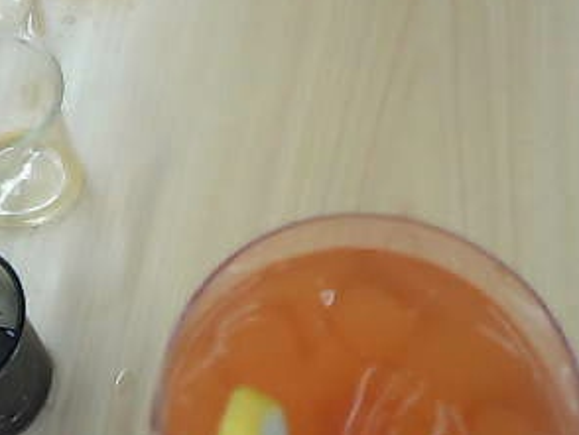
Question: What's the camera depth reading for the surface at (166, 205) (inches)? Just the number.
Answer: 15.0

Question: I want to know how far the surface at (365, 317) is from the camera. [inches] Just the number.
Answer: 6.2

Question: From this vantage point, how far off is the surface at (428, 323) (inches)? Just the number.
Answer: 6.1

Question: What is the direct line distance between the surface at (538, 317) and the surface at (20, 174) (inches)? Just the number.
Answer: 8.9

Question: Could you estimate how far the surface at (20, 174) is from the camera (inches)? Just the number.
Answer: 15.3

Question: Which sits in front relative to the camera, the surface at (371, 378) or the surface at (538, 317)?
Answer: surface at (371, 378)

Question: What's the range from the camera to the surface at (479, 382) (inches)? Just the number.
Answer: 5.9

